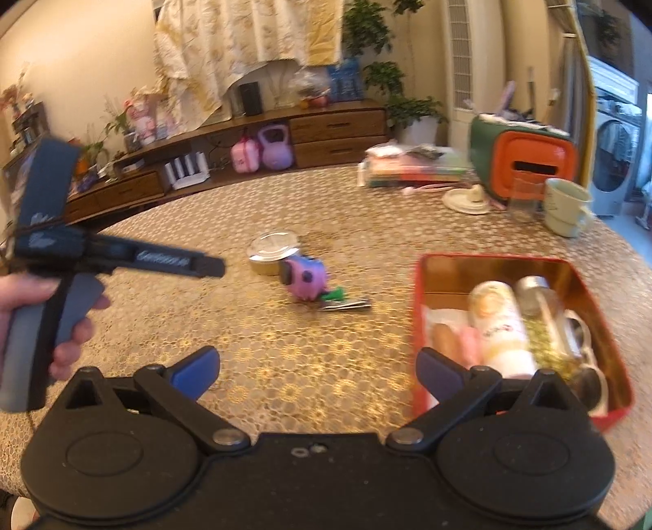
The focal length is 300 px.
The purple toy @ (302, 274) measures 50mm across.
